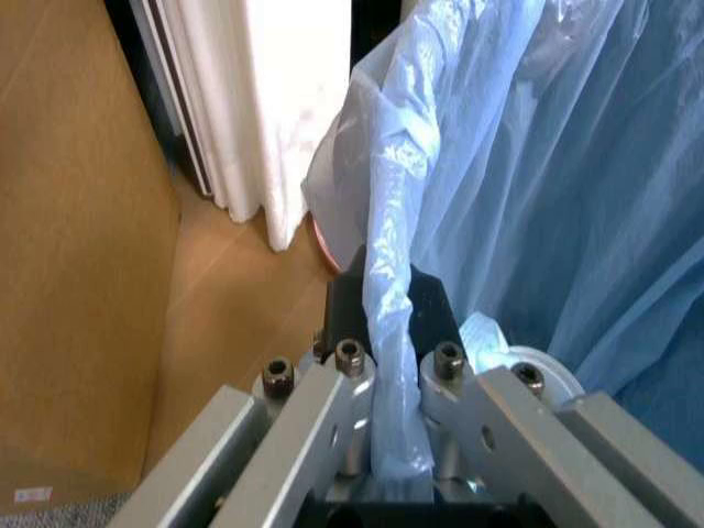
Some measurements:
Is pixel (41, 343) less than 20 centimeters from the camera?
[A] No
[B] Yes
A
